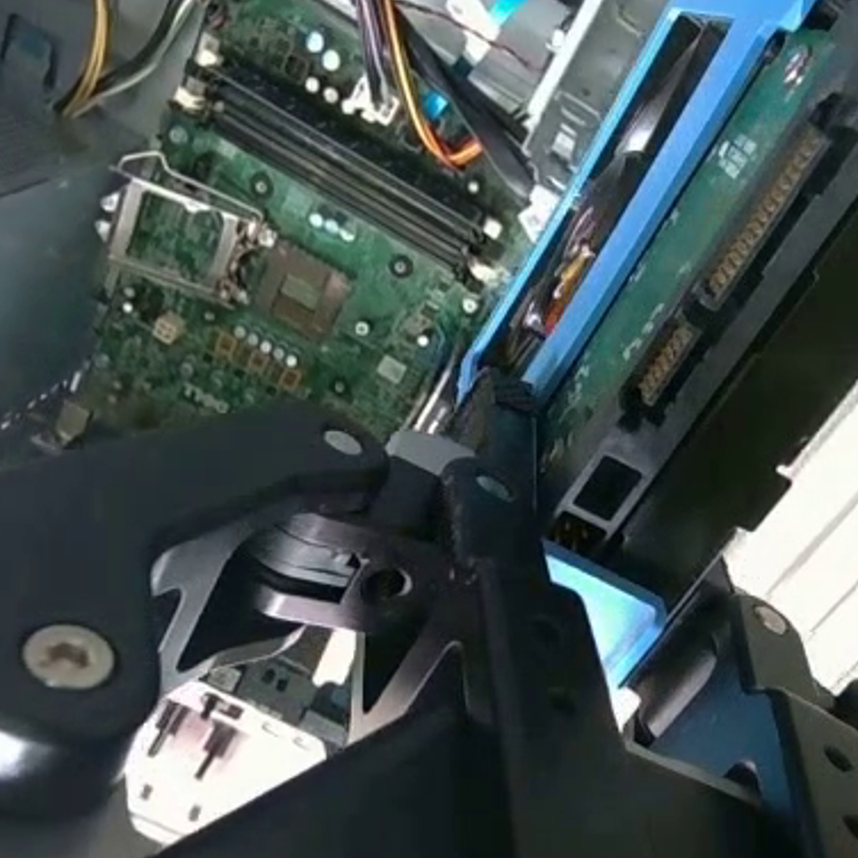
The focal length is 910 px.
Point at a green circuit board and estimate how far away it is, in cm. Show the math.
Location: (717, 192)
Endpoints: (545, 469), (822, 32)
Span in the image = sqrt((822 - 545)^2 + (469 - 32)^2) = 517 px
Real span ≈ 6.7 cm
Depth = focal length * real span / span in the image = 910 * 6.7 / 517 = 11.8 cm
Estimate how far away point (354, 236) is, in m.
0.44
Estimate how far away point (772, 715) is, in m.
0.10
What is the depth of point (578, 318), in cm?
14.7
